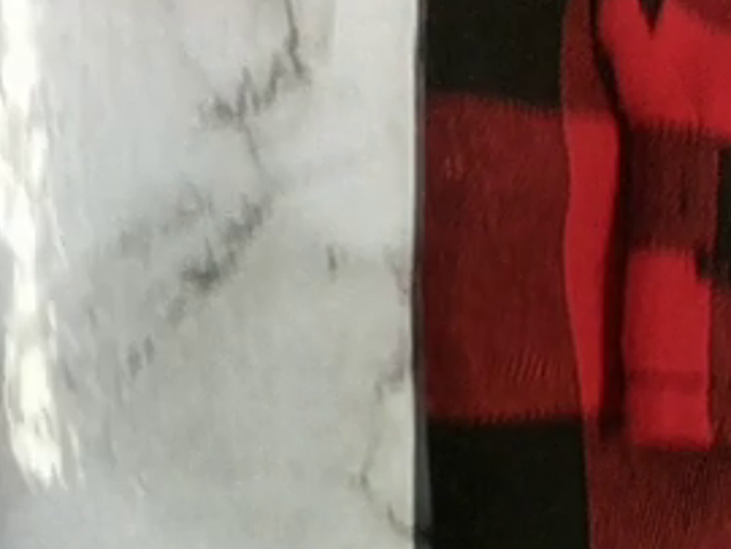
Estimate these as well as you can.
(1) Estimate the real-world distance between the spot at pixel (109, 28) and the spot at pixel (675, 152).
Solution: approximately 72 mm
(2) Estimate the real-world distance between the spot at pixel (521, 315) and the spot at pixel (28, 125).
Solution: approximately 62 mm
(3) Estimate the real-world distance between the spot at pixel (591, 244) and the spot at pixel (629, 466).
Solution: approximately 30 mm
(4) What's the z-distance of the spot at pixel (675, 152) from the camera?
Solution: approximately 116 mm
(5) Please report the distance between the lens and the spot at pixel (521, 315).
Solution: approximately 111 mm
